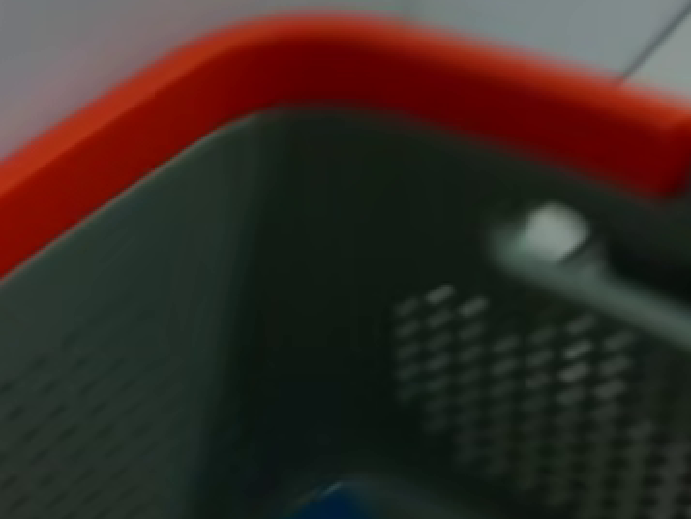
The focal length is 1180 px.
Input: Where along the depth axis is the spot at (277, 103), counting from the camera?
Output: It's roughly 29.6 cm from the lens.
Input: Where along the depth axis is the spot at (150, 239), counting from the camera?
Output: It's roughly 29.3 cm from the lens.
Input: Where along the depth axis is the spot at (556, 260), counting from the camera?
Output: It's roughly 30.6 cm from the lens.
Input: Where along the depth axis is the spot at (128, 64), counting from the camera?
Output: It's roughly 27.9 cm from the lens.
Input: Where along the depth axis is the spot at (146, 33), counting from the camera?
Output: It's roughly 28.1 cm from the lens.
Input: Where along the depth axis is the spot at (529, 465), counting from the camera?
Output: It's roughly 36.5 cm from the lens.
